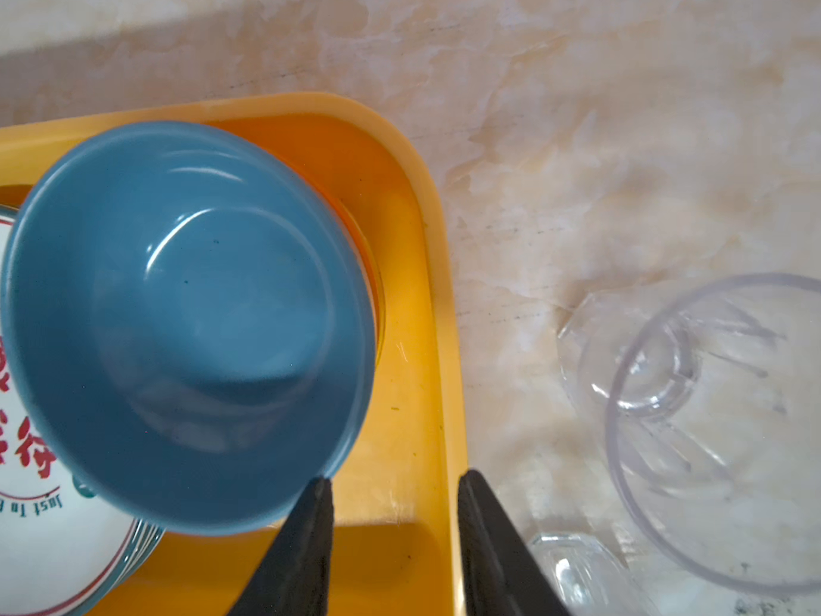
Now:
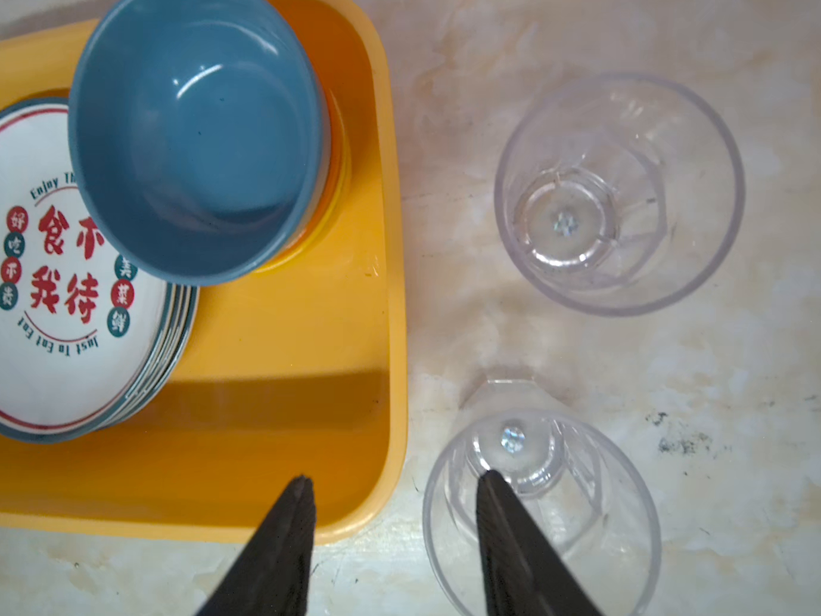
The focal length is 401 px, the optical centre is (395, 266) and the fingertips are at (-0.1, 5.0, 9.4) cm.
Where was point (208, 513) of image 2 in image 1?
out of view
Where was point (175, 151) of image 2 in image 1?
[152, 315]
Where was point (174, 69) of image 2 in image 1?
[144, 228]
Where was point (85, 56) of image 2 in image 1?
[21, 227]
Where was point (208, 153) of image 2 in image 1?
[197, 311]
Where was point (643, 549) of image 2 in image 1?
out of view
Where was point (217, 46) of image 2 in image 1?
[204, 192]
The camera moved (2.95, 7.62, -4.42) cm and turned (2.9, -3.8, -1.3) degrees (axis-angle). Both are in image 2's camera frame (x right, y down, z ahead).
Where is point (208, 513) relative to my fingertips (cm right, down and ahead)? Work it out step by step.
Same point in image 1: out of view, so can't triangulate
Estimated depth ≈ 20.0 cm
Right of the camera ≈ -9.3 cm
Down from the camera ≈ 11.6 cm
Offset = (right, down, depth) - fingertips = (-9.3, 11.6, 20.0) - (-0.1, 5.0, 9.4) = (-9.2, 6.6, 10.6) cm
Between the fingers? no
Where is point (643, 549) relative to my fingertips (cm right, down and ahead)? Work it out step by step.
Same point in image 1: out of view, so can't triangulate
Estimated depth ≈ 16.8 cm
Right of the camera ≈ 10.5 cm
Down from the camera ≈ 11.1 cm
Offset = (right, down, depth) - fingertips = (10.5, 11.1, 16.8) - (-0.1, 5.0, 9.4) = (10.6, 6.1, 7.4) cm
Between the fingers? no
